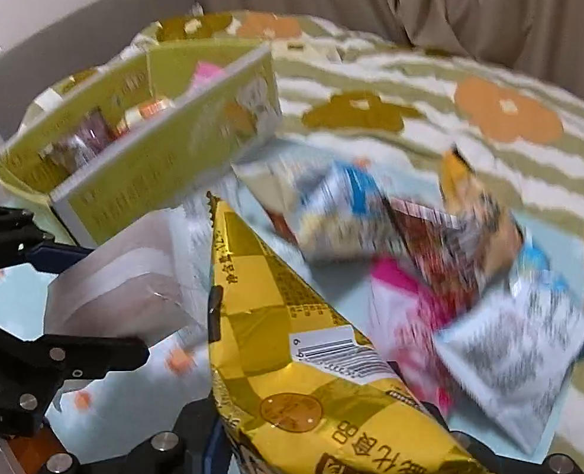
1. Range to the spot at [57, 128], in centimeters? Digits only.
42.6
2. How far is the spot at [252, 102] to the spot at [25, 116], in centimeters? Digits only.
104.6
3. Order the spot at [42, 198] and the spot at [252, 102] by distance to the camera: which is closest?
spot at [42, 198]
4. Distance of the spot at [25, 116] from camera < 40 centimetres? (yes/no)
no
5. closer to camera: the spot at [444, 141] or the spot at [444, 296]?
spot at [444, 296]
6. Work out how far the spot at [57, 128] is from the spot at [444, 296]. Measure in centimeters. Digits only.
52.2
